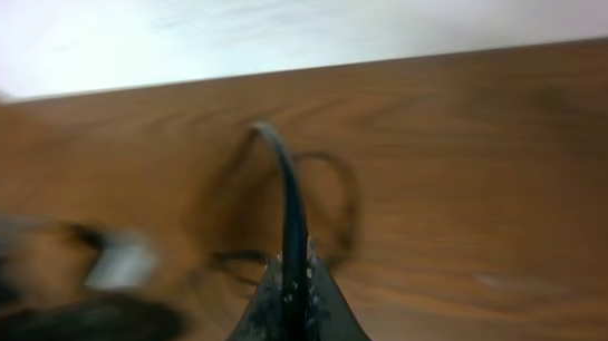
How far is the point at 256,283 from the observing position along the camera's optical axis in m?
0.494

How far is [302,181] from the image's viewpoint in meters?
0.528

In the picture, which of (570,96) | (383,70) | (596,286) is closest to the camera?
(596,286)

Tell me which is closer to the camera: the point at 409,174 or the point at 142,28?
the point at 409,174

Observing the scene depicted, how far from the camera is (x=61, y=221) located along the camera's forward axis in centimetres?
66.7

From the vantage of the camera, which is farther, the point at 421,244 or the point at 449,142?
the point at 449,142

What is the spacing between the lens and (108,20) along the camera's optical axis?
1.778 ft

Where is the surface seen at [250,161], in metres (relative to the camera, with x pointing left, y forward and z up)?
(0.085, 0.570, 0.015)

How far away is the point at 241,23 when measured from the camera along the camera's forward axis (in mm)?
515

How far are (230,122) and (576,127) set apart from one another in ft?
1.577

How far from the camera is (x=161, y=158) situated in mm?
637

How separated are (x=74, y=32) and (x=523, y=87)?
0.690 meters

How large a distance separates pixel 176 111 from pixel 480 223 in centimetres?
53.1

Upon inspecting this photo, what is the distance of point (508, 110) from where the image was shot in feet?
1.526

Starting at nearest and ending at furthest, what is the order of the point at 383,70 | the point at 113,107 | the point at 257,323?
the point at 257,323 < the point at 383,70 < the point at 113,107

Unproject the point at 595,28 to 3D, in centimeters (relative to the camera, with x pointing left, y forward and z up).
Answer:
(-35.4, 44.7, 17.3)

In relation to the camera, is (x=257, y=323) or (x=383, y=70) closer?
(x=257, y=323)

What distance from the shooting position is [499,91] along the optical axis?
1.567ft

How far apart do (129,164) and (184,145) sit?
0.121 m

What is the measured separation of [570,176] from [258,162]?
40.1cm

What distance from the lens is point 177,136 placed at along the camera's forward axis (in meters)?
0.642

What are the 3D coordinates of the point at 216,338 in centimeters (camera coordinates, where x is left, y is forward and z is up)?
(11.7, 48.5, -22.6)

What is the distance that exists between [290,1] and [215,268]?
0.382 m
